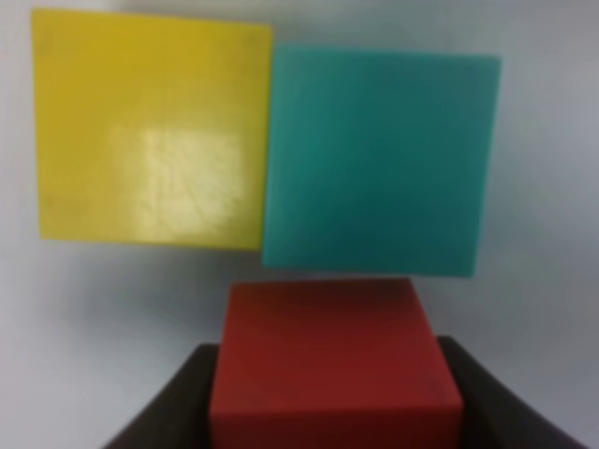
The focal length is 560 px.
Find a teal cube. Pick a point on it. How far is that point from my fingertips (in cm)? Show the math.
Where the fingertips would meet: pixel (319, 372), depth: about 12.0 cm
Teal cube: pixel (379, 159), depth: about 9.4 cm
Ahead = object depth - fingertip depth = 9.4 - 12.0 = -2.6 cm
Right of the fingertips: about 0.9 cm
Down from the fingertips: about -4.2 cm
Total distance = sqrt(ahead^2 + right^2 + down^2) = sqrt((-2.6)^2 + 0.9^2 + (-4.2)^2) = 5.0 cm
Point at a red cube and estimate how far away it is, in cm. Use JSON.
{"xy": [332, 359], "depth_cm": 10.0}
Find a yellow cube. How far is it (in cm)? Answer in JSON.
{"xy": [151, 126], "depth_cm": 9.6}
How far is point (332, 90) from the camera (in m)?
0.092
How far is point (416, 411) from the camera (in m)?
0.090
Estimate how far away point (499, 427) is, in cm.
8.2
